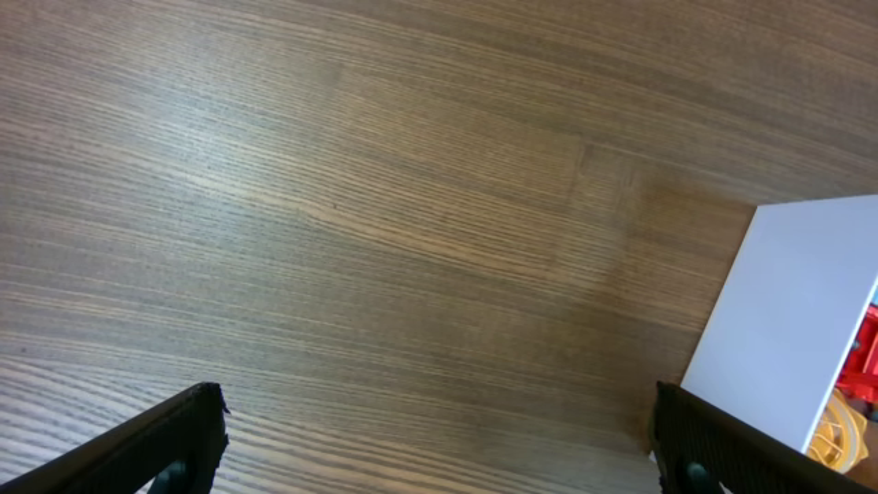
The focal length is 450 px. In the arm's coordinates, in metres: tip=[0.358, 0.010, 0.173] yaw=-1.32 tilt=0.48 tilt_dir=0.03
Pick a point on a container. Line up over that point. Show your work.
Container: at (795, 330)
Going straight down, the gripper lands at: (405, 304)
Gap right in the image ≈ 0.200 m
Gap up in the image ≈ -0.007 m
Image right, in the arm's axes = (cos(yaw), sin(yaw)) = (cos(-1.32), sin(-1.32)) = (0.248, -0.969)
Image up, in the arm's axes = (-sin(yaw), cos(yaw)) = (0.969, 0.248)
Move = gap right × image right + gap up × image up = 0.200 × (0.248, -0.969) + (-0.007) × (0.969, 0.248) = (0.043, -0.196) m
Goal = tip + move = (0.358, 0.010) + (0.043, -0.196) = (0.401, -0.186) m
Length of the move = √(0.043² + (-0.196)²) = 0.201 m
Lined up already (within 0.02 m)? 0.201 ≥ 0.02, so no
